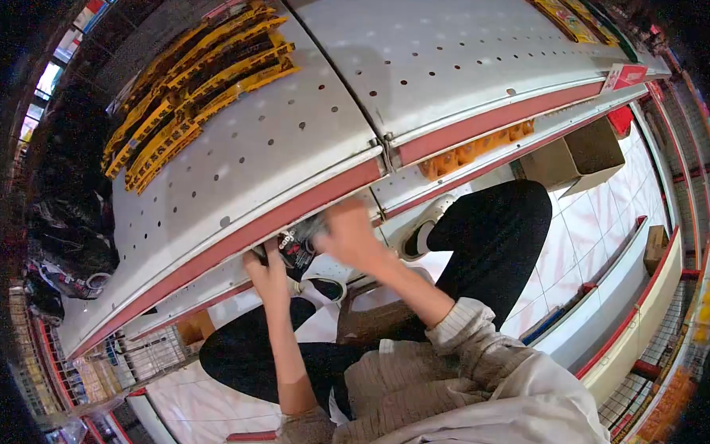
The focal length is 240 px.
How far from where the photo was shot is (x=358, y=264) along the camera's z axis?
33.2cm

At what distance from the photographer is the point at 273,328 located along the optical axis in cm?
30.5

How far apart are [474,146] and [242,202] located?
392mm

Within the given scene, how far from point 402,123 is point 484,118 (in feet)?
0.23

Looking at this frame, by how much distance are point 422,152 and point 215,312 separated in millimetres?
1045

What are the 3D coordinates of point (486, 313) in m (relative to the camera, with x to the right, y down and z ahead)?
(0.211, 0.145, 0.330)

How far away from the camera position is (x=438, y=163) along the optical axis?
15.70 inches

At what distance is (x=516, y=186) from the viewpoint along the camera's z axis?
1.363ft

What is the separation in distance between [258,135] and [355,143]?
0.233 feet

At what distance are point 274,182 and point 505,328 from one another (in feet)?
3.59

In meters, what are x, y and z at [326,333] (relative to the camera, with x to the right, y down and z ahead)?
(-0.111, 0.424, 0.856)

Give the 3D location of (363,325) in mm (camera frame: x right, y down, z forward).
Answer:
(21, 256, 566)

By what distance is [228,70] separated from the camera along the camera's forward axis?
0.416ft

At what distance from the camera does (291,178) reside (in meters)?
0.15

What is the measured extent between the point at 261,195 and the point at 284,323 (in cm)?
22.2

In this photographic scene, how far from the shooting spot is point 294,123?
0.515ft

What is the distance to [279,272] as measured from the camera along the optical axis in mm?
306

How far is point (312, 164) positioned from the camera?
152 mm
